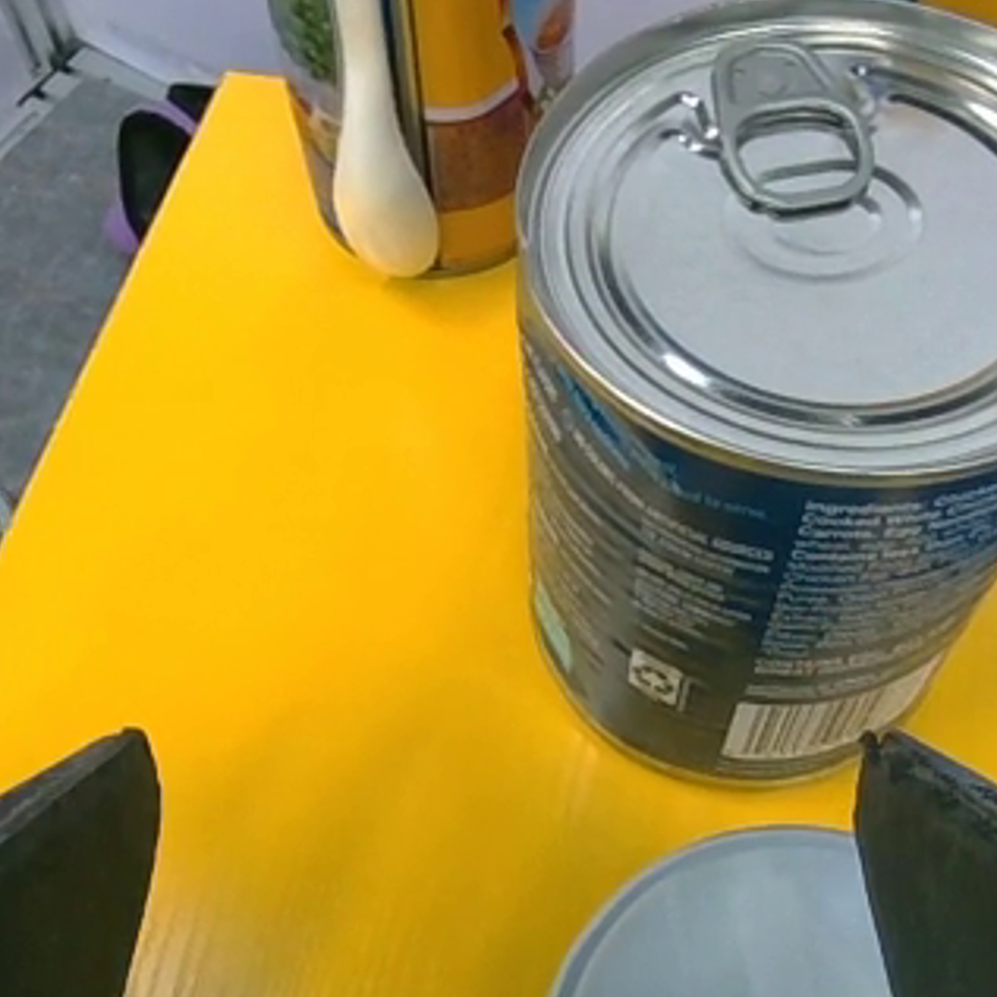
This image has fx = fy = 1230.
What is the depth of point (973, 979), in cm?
11.2
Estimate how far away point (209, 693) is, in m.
0.25
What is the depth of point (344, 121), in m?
0.26
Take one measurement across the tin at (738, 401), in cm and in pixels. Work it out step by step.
Physical span ≈ 12.8 cm
Endpoints: (561, 674), (983, 25)
Span in pixels = √((983 − 561)² + (674 − 25)²) = 774 px
